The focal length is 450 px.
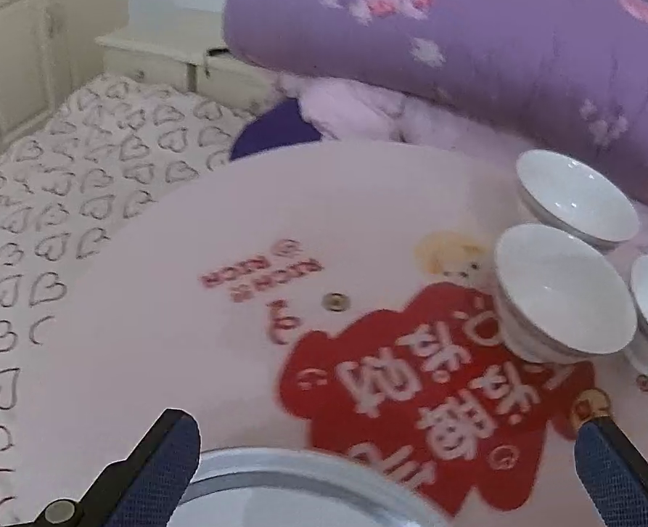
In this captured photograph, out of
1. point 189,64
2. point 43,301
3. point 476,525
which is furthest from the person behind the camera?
point 189,64

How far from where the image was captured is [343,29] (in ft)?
1.745

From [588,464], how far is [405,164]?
1.410 feet

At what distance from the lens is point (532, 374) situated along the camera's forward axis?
1.067 feet

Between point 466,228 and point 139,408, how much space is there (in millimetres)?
330

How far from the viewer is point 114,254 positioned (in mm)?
366

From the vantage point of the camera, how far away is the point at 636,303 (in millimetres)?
306

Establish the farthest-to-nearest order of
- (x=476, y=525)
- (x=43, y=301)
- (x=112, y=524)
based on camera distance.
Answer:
(x=43, y=301) → (x=476, y=525) → (x=112, y=524)

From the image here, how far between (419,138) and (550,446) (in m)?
0.461

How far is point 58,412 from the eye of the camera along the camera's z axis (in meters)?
0.267

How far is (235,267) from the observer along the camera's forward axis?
36.9cm

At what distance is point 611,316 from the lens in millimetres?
303

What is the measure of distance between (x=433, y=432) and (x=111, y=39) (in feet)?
4.828

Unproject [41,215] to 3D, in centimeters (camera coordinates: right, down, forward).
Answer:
(-66.4, -11.5, 92.9)

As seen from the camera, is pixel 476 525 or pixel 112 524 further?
pixel 476 525

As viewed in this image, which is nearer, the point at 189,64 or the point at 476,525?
the point at 476,525

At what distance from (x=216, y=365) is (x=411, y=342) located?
0.144 metres

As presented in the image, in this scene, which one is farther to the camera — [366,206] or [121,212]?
[121,212]

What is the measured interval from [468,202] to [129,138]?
980mm

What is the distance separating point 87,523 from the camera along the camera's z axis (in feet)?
0.214

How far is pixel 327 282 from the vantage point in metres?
0.369

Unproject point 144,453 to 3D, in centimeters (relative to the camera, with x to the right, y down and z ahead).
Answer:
(-3.9, 3.9, 8.7)

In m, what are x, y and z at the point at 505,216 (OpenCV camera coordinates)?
(0.186, -0.050, 0.451)
